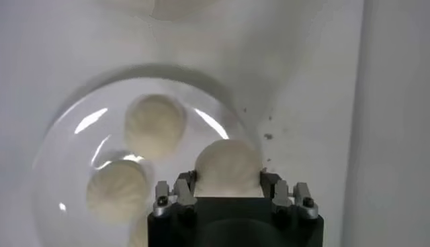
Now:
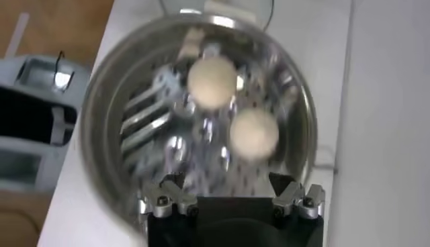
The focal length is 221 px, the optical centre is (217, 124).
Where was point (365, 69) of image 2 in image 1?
out of view
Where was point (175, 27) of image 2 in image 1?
out of view
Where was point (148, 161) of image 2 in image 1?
out of view
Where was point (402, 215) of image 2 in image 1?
out of view
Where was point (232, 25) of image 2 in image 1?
out of view
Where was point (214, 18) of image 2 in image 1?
out of view
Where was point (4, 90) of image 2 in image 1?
out of view
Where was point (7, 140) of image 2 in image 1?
out of view
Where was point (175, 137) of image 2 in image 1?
out of view
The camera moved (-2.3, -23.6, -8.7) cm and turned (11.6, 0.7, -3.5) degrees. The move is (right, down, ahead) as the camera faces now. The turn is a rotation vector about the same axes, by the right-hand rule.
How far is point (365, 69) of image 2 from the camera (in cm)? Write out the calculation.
Match in image 1: out of view, so can't triangulate
Depth ≈ 54.6 cm
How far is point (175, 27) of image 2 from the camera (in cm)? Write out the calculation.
Match in image 1: out of view, so can't triangulate
Depth ≈ 29.6 cm
